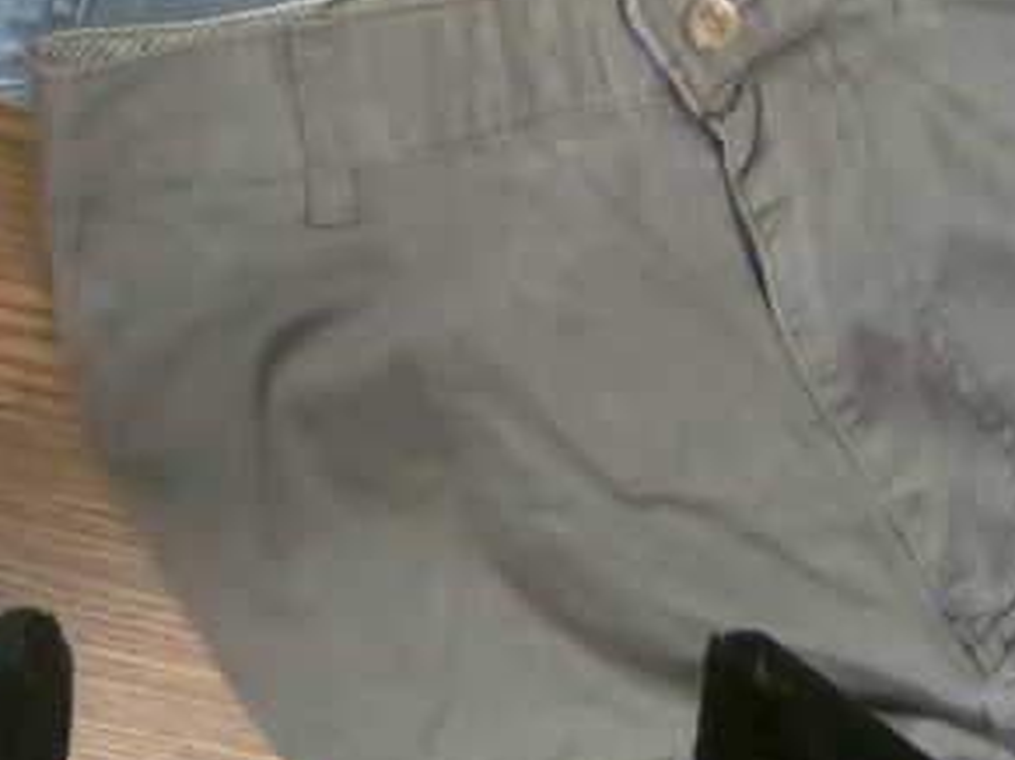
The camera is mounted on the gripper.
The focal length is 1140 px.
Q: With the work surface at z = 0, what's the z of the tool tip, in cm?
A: Roughly 22.8 cm
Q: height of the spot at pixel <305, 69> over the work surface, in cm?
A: Roughly 1.6 cm
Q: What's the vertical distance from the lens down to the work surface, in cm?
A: Roughly 32.0 cm
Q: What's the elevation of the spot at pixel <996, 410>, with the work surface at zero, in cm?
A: Roughly 0.0 cm
